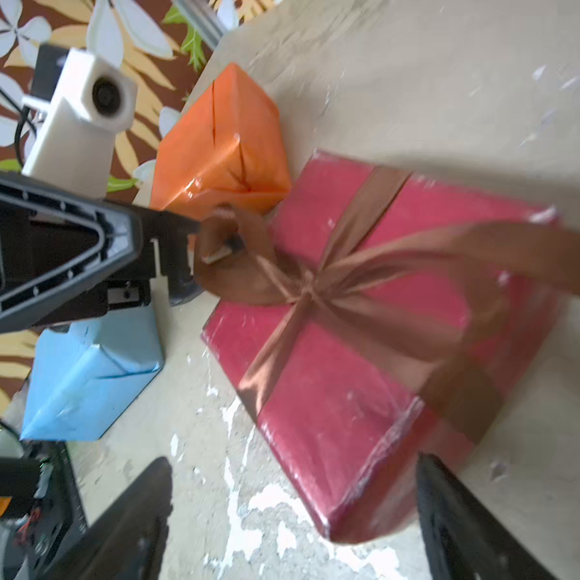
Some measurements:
The gripper-frame move from the fingertips to the brown ribbon bow at (x=411, y=345) is 4 centimeters to the right, 2 centimeters up and 3 centimeters forward.
